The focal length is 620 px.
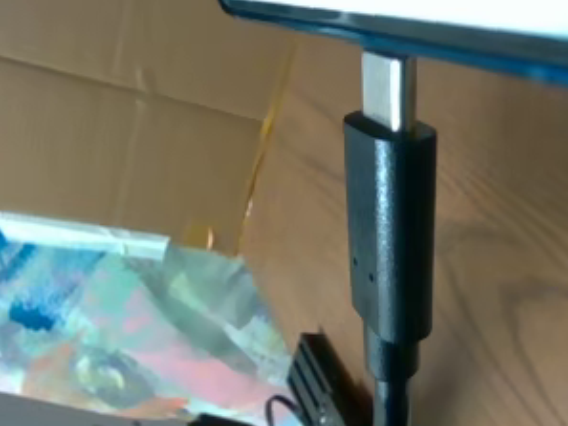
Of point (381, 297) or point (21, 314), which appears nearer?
point (381, 297)

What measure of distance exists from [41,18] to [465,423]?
68.3 centimetres

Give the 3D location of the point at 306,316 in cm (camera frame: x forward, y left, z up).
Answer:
(67.3, -2.7, -11.3)

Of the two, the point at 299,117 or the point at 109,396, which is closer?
the point at 299,117

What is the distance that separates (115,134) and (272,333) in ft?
1.360

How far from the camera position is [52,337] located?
3.179 feet

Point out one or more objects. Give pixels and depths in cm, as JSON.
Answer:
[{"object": "plug", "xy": [391, 247], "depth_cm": 8.2}]

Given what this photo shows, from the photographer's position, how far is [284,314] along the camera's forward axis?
742 millimetres

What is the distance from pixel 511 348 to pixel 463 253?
87 mm

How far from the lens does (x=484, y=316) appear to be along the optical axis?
1.292 feet

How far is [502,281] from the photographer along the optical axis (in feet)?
1.264

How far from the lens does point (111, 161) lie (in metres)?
0.877

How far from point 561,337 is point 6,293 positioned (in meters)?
0.815

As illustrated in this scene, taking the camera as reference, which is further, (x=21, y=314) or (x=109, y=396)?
(x=109, y=396)

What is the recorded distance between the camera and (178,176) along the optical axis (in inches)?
35.72

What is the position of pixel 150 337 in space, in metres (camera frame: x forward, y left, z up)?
(1.010, 0.208, -0.199)

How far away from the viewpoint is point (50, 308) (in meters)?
0.955

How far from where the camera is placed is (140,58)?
33.07 inches
